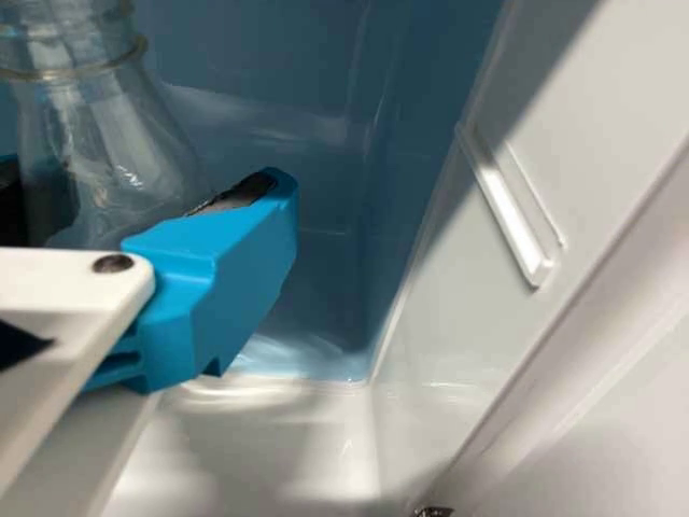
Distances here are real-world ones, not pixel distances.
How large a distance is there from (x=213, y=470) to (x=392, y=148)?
0.185m

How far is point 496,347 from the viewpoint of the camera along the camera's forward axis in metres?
0.121

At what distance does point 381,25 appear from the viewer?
0.257 metres

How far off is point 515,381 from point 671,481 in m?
0.035

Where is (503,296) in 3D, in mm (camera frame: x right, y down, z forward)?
(42, 10, 120)

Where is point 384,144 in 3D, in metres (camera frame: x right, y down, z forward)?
(0.026, -0.068, 0.278)

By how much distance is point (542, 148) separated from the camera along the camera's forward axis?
11.0 cm

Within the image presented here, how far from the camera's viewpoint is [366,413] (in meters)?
0.245

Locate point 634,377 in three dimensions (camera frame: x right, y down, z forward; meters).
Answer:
(0.058, 0.023, 0.094)

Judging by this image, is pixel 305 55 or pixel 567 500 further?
pixel 305 55

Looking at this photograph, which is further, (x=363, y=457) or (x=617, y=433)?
(x=363, y=457)

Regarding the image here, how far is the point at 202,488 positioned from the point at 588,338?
7.01 inches

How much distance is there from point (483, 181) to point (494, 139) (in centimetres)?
1.2

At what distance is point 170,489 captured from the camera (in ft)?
0.678

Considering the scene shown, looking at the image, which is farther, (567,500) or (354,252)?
(354,252)

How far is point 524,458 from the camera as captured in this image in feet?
0.417

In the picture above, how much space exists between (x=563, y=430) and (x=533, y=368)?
0.65 inches

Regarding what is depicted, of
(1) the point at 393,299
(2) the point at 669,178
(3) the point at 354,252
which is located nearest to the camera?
(2) the point at 669,178

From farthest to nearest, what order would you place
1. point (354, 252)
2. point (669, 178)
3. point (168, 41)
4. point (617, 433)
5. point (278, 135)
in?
point (354, 252)
point (278, 135)
point (168, 41)
point (617, 433)
point (669, 178)

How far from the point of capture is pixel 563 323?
10.1 cm

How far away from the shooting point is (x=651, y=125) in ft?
0.255

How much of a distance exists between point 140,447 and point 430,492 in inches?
5.30

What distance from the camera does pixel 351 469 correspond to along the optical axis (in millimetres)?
225
